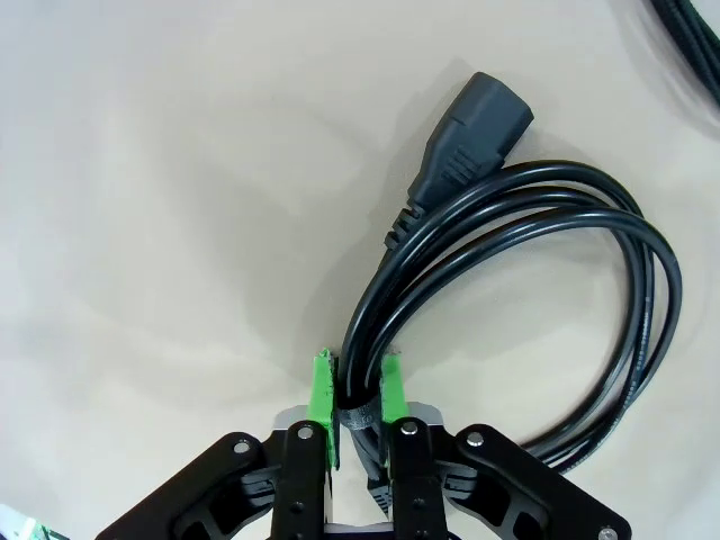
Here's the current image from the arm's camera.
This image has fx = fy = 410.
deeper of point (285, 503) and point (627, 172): point (627, 172)
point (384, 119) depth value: 12.3 cm
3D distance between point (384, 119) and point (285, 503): 11.1 cm
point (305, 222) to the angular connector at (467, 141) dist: 5.9 cm
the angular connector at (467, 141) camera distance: 11.2 cm
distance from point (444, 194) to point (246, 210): 6.6 cm
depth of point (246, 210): 13.4 cm
